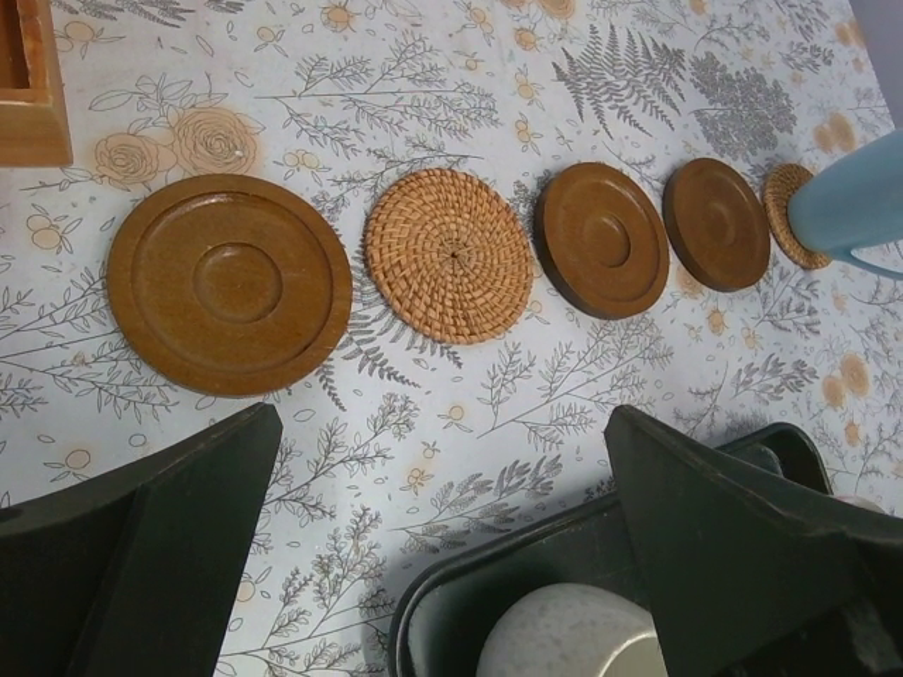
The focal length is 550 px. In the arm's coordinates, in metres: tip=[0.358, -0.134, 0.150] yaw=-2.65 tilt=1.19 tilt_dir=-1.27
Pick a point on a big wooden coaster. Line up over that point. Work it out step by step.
Big wooden coaster: at (716, 224)
Spot straight below the gripper: (320, 451)
Gap right in the picture ≈ 0.293 m
Gap up in the picture ≈ 0.185 m
Picture right, in the arm's axes = (cos(yaw), sin(yaw)) = (cos(-2.65), sin(-2.65)) = (-0.882, -0.472)
Picture up, in the arm's axes = (-sin(yaw), cos(yaw)) = (0.472, -0.882)
Move = gap right × picture right + gap up × picture up = 0.293 × (-0.882, -0.472) + 0.185 × (0.472, -0.882) = (-0.171, -0.301) m
Target = tip + move = (0.358, -0.134) + (-0.171, -0.301) = (0.187, -0.435) m
Length of the move = √((-0.171)² + (-0.301)²) = 0.346 m
Already lined up (within 0.02 m)? 0.346 ≥ 0.02, so no
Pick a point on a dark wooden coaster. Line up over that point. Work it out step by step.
Dark wooden coaster: at (230, 274)
Spot straight below the gripper: (320, 451)
Gap right in the picture ≈ -0.051 m
Gap up in the picture ≈ 0.081 m
Picture right, in the arm's axes = (cos(yaw), sin(yaw)) = (cos(-2.65), sin(-2.65)) = (-0.882, -0.472)
Picture up, in the arm's axes = (-sin(yaw), cos(yaw)) = (0.472, -0.882)
Move = gap right × picture right + gap up × picture up = -0.051 × (-0.882, -0.472) + 0.081 × (0.472, -0.882) = (0.083, -0.047) m
Target = tip + move = (0.358, -0.134) + (0.083, -0.047) = (0.441, -0.181) m
Length of the move = √(0.083² + (-0.047)²) = 0.095 m
Already lined up (within 0.02 m)? 0.095 ≥ 0.02, so no
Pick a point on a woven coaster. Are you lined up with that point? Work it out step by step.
Woven coaster: at (449, 260)
Spot straight below the gripper: (320, 451)
Gap right in the picture ≈ 0.065 m
Gap up in the picture ≈ 0.110 m
Picture right, in the arm's axes = (cos(yaw), sin(yaw)) = (cos(-2.65), sin(-2.65)) = (-0.882, -0.472)
Picture up, in the arm's axes = (-sin(yaw), cos(yaw)) = (0.472, -0.882)
Move = gap right × picture right + gap up × picture up = 0.065 × (-0.882, -0.472) + 0.110 × (0.472, -0.882) = (-0.005, -0.128) m
Target = tip + move = (0.358, -0.134) + (-0.005, -0.128) = (0.353, -0.262) m
Length of the move = √((-0.005)² + (-0.128)²) = 0.128 m
Lined up (within 0.02 m)? 0.128 ≥ 0.02, so no
